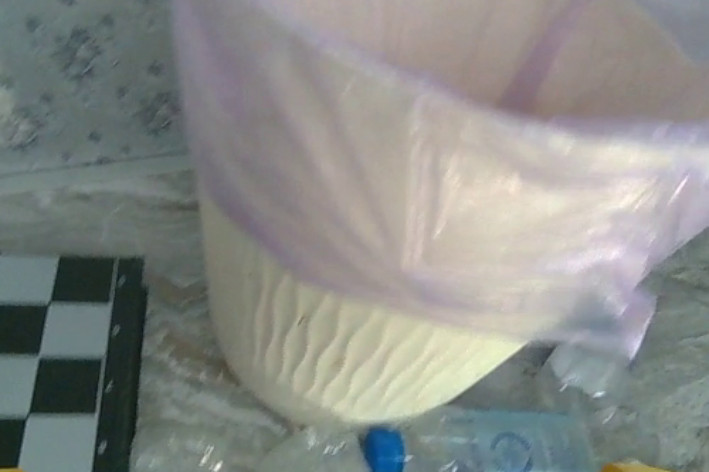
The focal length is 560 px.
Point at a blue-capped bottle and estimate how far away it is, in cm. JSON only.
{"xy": [491, 455], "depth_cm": 34.8}
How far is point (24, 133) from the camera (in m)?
0.471
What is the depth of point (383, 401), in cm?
32.6
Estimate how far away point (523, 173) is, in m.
0.141
